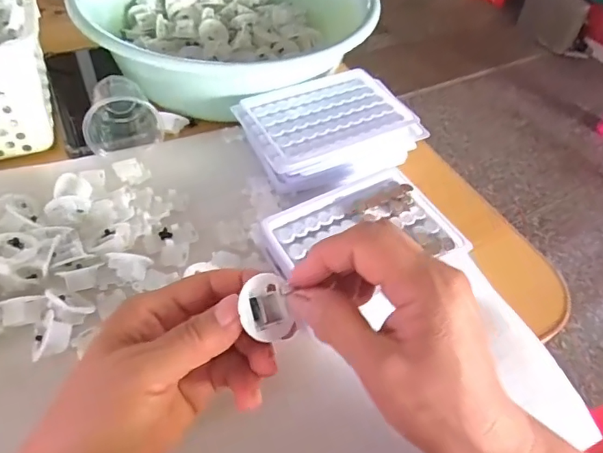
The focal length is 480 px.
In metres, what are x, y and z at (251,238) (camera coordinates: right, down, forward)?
(-0.039, 0.010, 0.380)

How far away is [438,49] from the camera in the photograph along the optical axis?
1932 millimetres

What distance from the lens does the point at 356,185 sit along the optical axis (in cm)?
38.9

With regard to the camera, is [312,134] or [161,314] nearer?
[161,314]

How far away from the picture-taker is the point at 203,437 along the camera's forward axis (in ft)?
1.008

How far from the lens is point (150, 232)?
0.378m

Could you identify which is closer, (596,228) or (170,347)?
(170,347)

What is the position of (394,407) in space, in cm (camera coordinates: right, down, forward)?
(3.9, 7.7, 20.4)

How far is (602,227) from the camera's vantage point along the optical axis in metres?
1.437

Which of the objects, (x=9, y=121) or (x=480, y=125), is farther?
(x=480, y=125)

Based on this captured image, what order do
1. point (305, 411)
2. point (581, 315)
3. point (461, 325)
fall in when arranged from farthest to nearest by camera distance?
1. point (581, 315)
2. point (305, 411)
3. point (461, 325)

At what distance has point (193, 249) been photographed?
0.374 metres

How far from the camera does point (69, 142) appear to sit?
0.444m

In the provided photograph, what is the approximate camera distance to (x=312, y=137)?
399mm

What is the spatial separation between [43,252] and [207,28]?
0.312 metres

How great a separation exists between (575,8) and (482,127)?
0.810 meters

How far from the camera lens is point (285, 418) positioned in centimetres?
31.8

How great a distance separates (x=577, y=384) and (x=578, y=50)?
1.603 m

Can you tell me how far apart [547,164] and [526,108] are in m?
0.301

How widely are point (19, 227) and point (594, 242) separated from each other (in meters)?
1.488

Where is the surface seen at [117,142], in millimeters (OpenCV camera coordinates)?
(-162, -74, 423)

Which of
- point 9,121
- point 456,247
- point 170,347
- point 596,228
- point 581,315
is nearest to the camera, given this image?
point 170,347
